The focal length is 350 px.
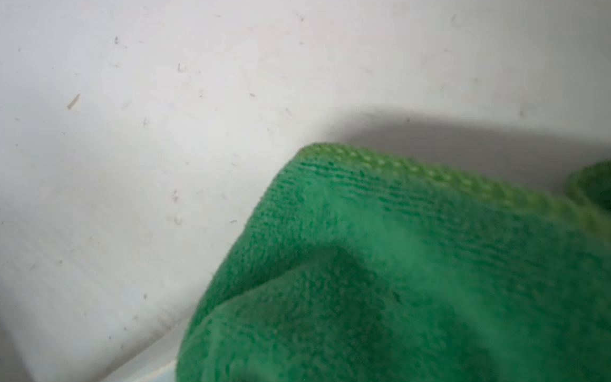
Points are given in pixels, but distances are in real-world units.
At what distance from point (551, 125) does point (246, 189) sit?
0.078 metres

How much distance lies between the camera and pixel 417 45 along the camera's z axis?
95mm

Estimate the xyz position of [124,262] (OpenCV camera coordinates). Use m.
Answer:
(-0.060, 0.022, 0.113)

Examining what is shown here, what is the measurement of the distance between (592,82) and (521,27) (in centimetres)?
2.0

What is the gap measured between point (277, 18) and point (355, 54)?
2.7cm

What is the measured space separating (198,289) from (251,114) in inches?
2.04

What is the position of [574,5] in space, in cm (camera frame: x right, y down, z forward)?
(6.4, -4.2, 8.8)

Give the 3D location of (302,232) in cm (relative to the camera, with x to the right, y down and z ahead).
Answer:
(-0.1, 0.9, 8.2)

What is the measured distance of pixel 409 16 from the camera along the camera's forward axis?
0.096 m

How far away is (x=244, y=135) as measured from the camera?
10.5 cm

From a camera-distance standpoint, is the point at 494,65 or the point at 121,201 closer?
the point at 494,65

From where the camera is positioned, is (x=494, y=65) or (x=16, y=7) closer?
(x=494, y=65)

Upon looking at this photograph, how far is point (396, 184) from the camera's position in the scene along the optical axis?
76 millimetres

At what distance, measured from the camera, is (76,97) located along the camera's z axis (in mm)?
124

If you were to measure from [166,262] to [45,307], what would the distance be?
0.052 meters

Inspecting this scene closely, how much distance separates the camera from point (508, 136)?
0.089m

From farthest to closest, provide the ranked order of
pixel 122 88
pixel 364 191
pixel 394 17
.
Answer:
pixel 122 88 → pixel 394 17 → pixel 364 191

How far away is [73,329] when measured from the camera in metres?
0.117

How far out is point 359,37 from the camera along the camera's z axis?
0.325ft

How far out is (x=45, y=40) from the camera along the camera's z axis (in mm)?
131

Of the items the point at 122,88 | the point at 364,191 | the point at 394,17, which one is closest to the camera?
the point at 364,191

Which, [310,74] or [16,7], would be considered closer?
[310,74]

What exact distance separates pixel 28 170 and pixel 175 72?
0.234ft
